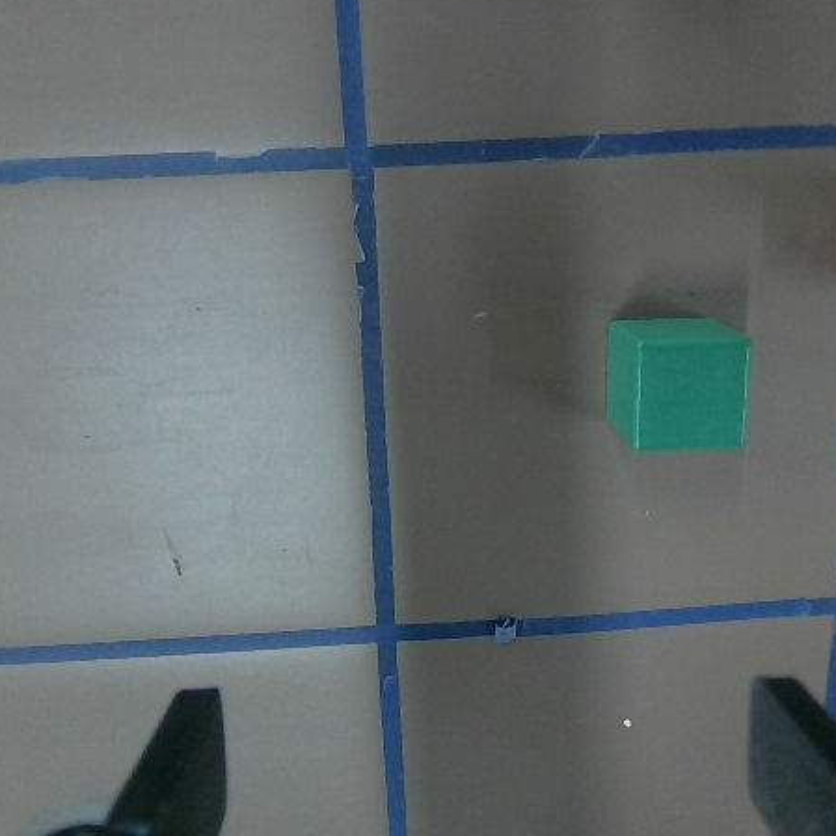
what sideways direction should the green block at 678,371 move in to be centred in the image horizontally?
=> left
Is the green block at 678,371 less broad than 0.99 inches? True or false?
=> false
